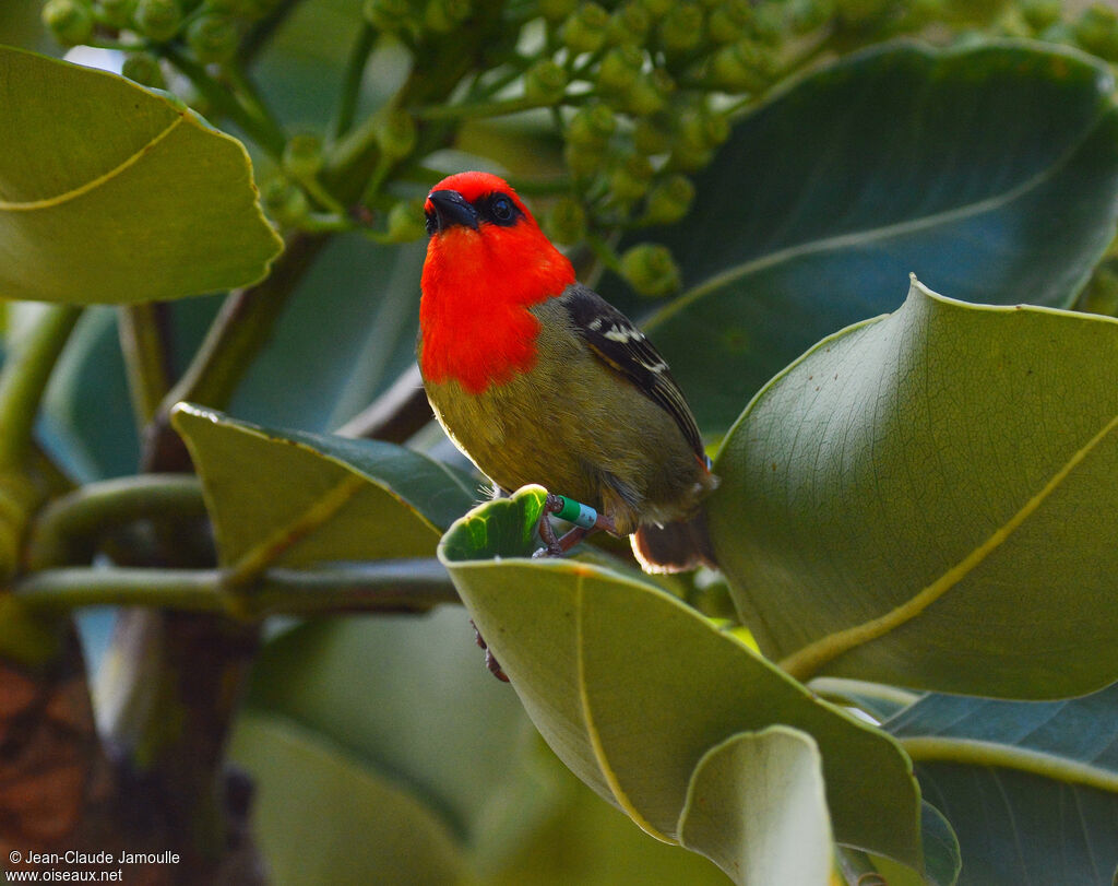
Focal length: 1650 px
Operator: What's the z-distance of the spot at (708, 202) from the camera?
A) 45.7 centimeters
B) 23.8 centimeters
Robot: A
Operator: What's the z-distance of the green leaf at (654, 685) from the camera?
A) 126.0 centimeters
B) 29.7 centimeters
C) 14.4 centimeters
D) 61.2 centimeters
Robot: B
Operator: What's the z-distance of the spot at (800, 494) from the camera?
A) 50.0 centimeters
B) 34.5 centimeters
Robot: B
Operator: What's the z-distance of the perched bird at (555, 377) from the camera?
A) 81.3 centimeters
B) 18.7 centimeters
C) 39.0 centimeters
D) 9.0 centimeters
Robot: C
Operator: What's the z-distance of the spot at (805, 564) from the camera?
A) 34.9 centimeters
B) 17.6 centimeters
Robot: A
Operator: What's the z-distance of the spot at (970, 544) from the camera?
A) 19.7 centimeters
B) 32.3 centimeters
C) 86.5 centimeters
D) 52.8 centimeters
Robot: B
